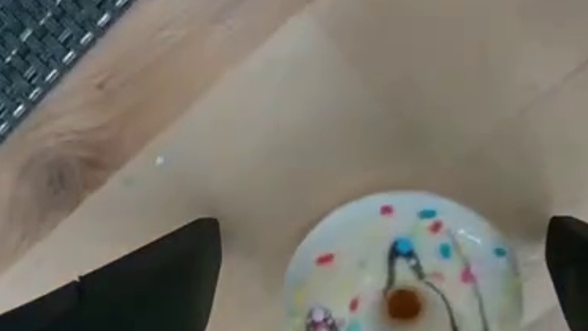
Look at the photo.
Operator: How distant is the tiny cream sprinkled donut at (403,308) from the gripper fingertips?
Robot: 0.015 metres
